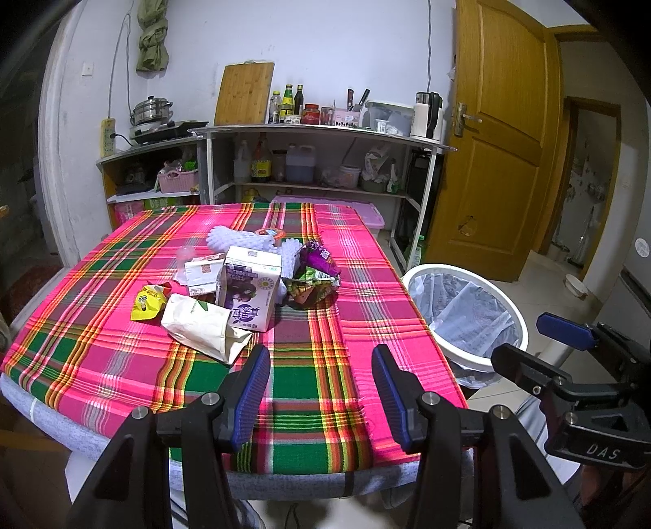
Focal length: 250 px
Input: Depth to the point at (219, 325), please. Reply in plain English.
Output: Approximately 19.2 cm.
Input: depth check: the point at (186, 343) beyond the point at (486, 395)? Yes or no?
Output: no
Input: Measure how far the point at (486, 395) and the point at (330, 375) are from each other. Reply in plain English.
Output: The distance is about 84.1 cm.
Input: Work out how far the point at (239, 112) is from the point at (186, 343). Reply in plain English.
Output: Around 140.7 cm.
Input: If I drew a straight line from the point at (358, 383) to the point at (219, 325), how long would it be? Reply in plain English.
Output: 12.6 cm
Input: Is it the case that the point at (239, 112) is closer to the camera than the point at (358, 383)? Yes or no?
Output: no
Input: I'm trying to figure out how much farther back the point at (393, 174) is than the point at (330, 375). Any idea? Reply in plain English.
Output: It's 101.6 cm farther away.
